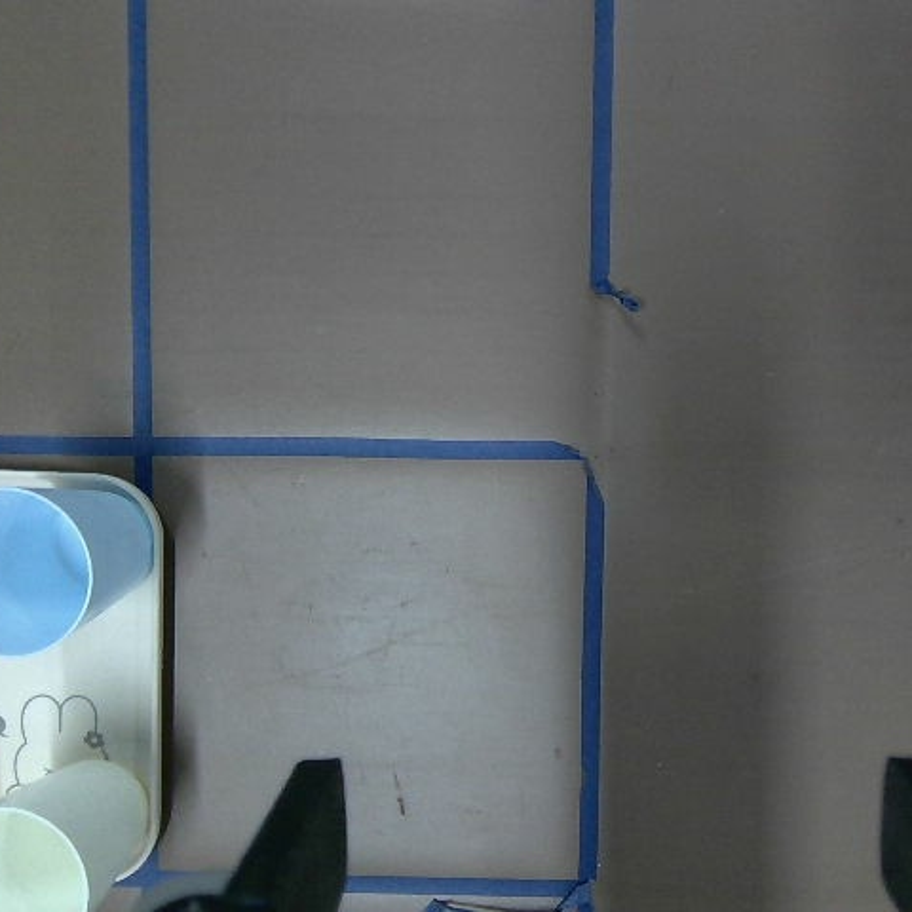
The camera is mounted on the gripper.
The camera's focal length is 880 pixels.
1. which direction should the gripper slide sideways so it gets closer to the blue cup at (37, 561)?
Left.
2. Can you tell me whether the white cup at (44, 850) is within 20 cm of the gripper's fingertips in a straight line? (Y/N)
N.
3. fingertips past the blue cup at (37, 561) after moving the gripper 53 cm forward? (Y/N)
Y.
